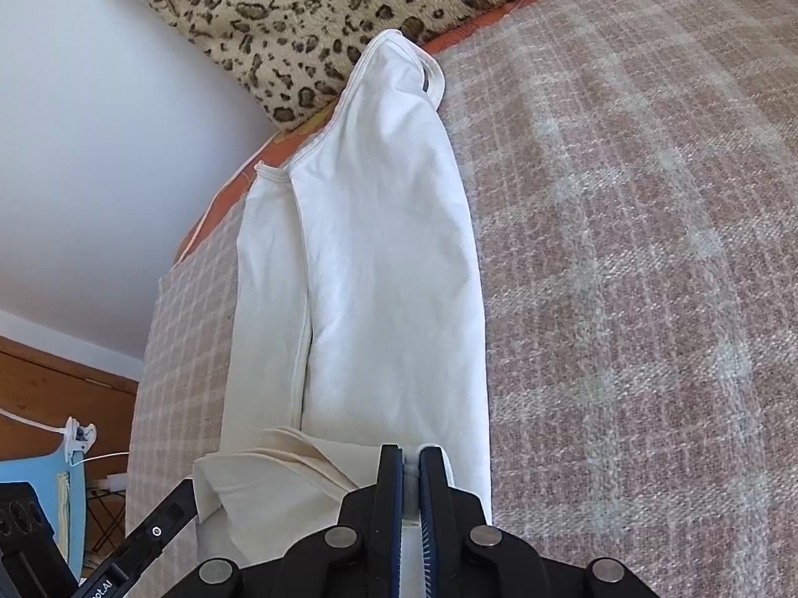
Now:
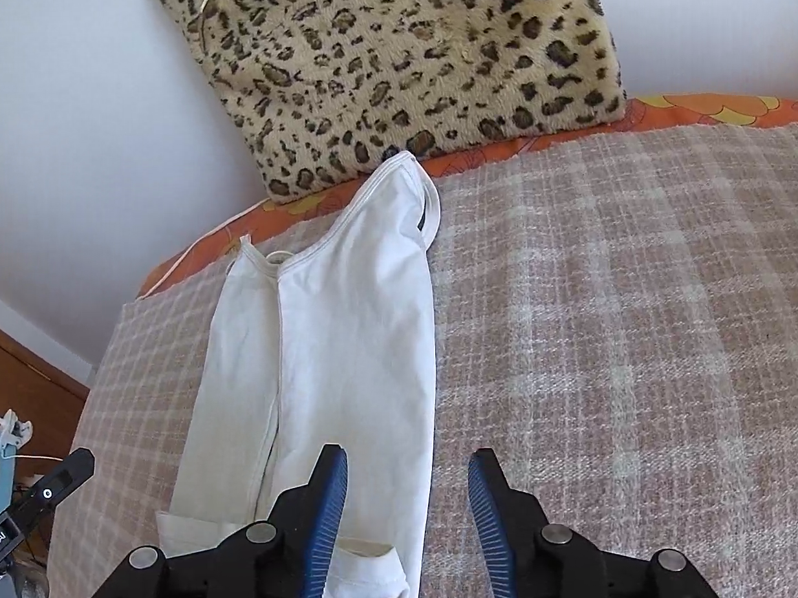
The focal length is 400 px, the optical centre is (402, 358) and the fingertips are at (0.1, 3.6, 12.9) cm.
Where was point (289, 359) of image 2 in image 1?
[312, 243]
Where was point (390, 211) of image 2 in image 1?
[383, 76]
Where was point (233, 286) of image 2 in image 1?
[253, 207]
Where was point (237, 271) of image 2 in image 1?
[256, 193]
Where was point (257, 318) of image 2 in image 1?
[280, 224]
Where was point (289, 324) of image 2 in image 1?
[308, 211]
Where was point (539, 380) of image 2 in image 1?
[583, 178]
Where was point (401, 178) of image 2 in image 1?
[389, 48]
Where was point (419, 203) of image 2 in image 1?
[415, 66]
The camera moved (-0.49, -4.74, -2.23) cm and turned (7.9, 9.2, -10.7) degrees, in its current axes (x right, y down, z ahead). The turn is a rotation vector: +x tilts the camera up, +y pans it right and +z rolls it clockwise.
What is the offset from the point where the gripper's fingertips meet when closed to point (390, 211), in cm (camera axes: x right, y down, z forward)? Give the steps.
In image 1: (383, 76)
Lens distortion: too large to triangulate
Depth by eye ≈ 22.1 cm
Right of the camera ≈ -0.7 cm
Down from the camera ≈ -8.5 cm
From the fingertips = (right, down, depth) − fingertips = (-0.7, -8.5, 22.1) − (0.1, 3.6, 12.9) = (-0.8, -12.1, 9.2) cm
Would closing now pinch that exact spot? no
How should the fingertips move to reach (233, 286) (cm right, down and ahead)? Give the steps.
In image 1: (253, 207)
Lens distortion: too large to triangulate
Depth by eye ≈ 30.3 cm
Right of the camera ≈ -13.9 cm
Down from the camera ≈ -5.8 cm
From the fingertips = (right, down, depth) − fingertips = (-13.9, -5.8, 30.3) − (0.1, 3.6, 12.9) = (-14.0, -9.4, 17.4) cm
Would closing now pinch that exact spot? no
